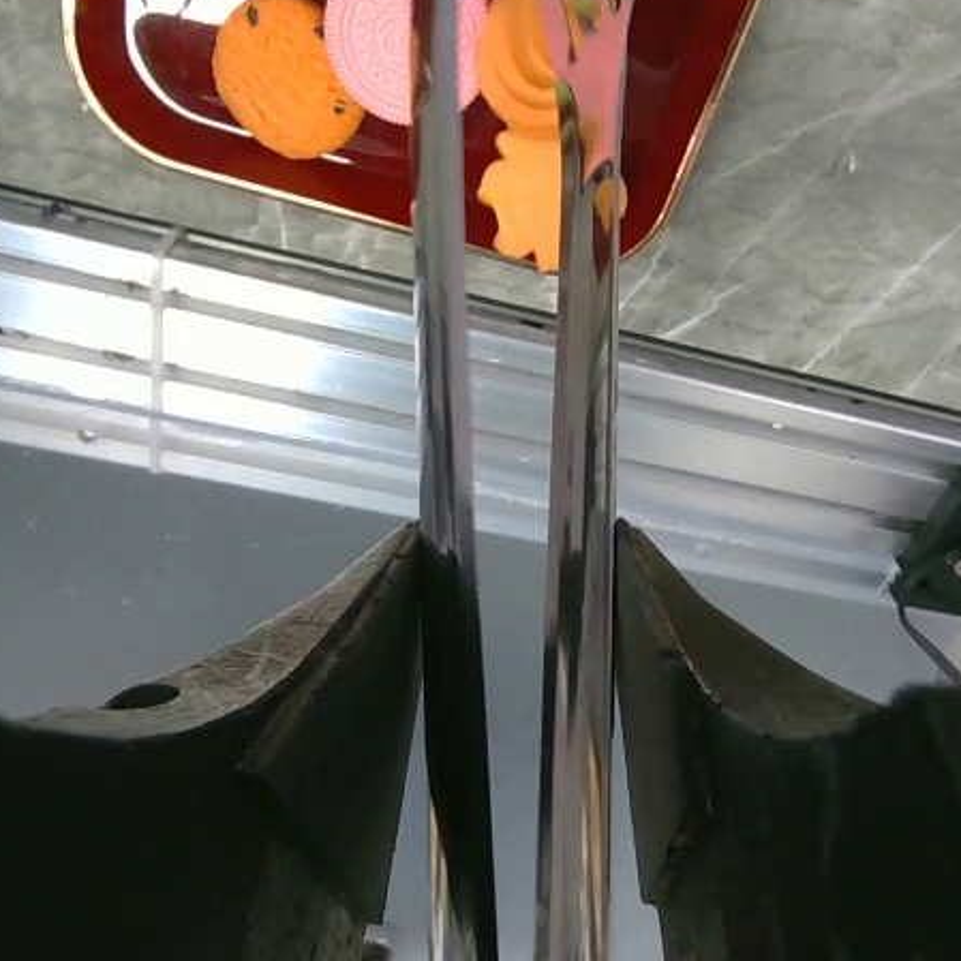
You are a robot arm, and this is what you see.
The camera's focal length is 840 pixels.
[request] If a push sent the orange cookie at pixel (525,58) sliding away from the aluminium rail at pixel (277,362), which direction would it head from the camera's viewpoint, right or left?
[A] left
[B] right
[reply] [B] right
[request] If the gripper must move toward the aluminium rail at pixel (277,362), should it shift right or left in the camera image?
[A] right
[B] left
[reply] [B] left
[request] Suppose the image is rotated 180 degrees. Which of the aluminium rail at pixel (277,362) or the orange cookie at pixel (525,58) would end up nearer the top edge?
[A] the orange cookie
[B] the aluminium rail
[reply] [B] the aluminium rail
